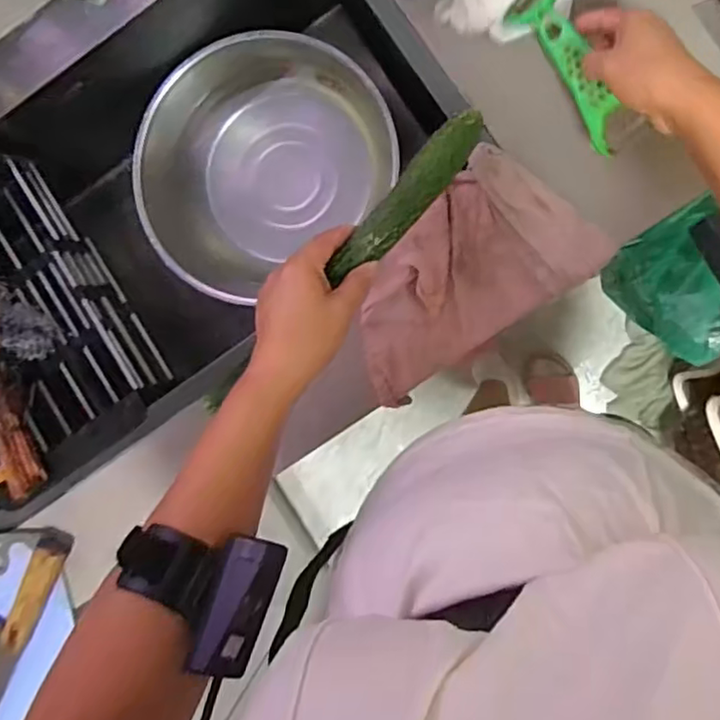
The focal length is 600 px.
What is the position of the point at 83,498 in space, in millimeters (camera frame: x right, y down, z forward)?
(-279, 131, 708)

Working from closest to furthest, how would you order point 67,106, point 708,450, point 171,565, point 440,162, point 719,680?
point 719,680, point 171,565, point 440,162, point 67,106, point 708,450

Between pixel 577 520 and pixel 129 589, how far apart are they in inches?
10.13

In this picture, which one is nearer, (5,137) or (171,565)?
(171,565)

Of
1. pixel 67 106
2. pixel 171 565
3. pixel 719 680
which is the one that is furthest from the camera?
pixel 67 106

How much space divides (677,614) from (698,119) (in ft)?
0.932

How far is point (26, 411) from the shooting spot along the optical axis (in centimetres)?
74.2

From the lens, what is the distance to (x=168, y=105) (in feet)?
2.376

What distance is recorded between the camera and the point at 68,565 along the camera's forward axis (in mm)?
698

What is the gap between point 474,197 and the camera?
542 mm

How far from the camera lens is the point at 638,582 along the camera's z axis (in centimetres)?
26.7

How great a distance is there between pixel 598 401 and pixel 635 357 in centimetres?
13.0

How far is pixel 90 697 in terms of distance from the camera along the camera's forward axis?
0.371 m

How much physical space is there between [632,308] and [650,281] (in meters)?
0.044

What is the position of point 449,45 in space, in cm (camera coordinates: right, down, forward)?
(8.7, -30.8, 53.2)

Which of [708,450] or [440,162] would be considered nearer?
[440,162]

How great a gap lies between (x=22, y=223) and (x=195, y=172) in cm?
20.5

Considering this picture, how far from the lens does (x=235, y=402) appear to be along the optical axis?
42.7 centimetres

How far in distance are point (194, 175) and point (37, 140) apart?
0.173 meters

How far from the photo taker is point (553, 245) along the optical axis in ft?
1.746

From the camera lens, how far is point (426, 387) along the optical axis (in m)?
1.348

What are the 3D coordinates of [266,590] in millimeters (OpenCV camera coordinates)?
(-50, 127, 391)
